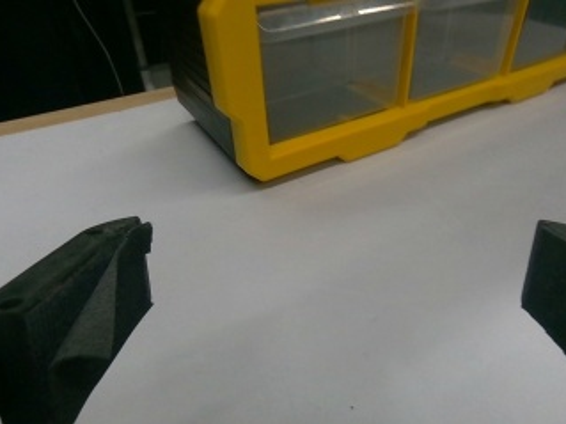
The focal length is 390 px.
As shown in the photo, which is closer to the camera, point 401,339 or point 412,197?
point 401,339

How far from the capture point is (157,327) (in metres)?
0.17

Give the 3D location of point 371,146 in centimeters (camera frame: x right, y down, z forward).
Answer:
(6.6, -4.9, 28.6)

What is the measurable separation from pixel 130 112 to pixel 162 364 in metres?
0.30

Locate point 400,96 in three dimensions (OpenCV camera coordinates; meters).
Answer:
(0.089, -0.088, 0.289)

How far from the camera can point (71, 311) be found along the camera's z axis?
0.212 feet

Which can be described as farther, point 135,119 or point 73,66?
point 73,66

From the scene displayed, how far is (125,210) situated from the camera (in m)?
0.25

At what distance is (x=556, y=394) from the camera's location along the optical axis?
13.7cm

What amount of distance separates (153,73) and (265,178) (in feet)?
4.49

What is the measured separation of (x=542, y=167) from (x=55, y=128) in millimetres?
413

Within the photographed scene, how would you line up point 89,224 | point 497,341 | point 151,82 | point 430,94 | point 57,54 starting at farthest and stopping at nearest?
point 151,82 → point 57,54 → point 430,94 → point 89,224 → point 497,341

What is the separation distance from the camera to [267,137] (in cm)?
24.0

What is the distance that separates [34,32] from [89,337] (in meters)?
1.45

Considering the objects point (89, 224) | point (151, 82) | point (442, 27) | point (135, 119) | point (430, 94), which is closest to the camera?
point (89, 224)

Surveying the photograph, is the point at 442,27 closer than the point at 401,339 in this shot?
No

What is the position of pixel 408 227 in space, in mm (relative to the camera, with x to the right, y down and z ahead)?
(73, 9, 220)

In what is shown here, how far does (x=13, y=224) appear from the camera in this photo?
9.65 inches

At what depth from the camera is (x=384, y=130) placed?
283 millimetres

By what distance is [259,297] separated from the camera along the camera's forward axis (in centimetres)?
18.4

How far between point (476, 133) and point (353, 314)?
21.7 cm

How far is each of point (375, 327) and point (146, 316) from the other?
104 millimetres

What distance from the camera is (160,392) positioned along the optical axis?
0.15 metres
